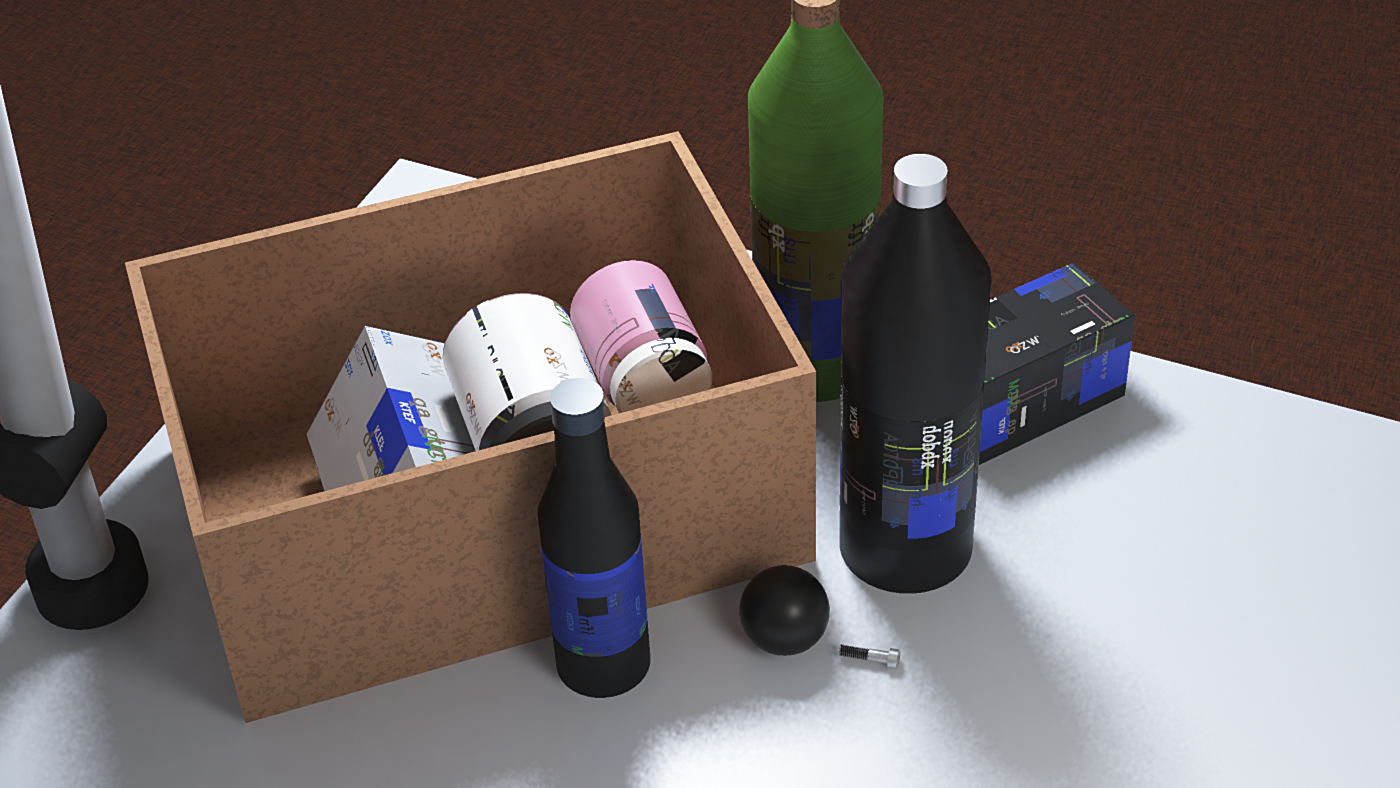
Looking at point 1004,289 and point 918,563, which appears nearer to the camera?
point 918,563

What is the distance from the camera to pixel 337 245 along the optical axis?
149.6 centimetres

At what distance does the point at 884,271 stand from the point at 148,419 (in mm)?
1504

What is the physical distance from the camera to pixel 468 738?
4.525 feet

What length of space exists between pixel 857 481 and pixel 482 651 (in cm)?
26.1

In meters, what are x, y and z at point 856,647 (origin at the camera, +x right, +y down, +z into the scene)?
(0.098, 0.159, 1.410)

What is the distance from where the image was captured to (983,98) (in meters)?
2.990

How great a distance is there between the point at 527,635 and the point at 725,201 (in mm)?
1483

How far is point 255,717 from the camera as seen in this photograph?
139.4cm

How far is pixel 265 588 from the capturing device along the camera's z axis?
1324 millimetres

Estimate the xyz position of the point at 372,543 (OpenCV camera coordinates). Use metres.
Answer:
(-0.194, 0.089, 1.329)

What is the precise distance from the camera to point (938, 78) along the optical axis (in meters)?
3.026

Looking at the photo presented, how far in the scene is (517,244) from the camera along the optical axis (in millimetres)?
1547

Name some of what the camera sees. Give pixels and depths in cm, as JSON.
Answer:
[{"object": "bolt", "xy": [872, 655], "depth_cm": 140.4}]

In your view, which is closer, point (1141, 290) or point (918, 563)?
point (918, 563)

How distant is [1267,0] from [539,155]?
3.441 feet

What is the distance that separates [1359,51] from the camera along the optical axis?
3.037m

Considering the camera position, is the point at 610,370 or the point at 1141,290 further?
the point at 1141,290
